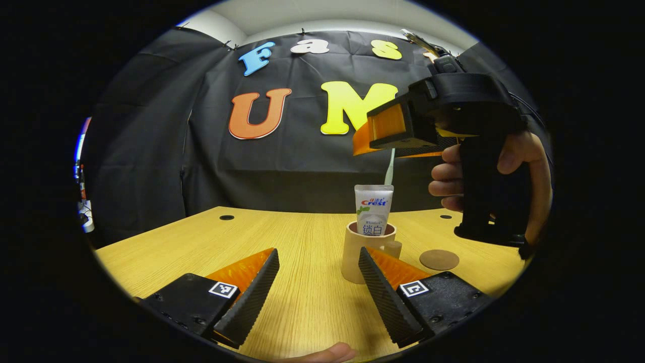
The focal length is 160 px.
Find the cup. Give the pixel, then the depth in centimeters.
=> (354, 252), 19.7 cm
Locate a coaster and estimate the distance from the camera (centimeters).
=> (439, 259), 22.1 cm
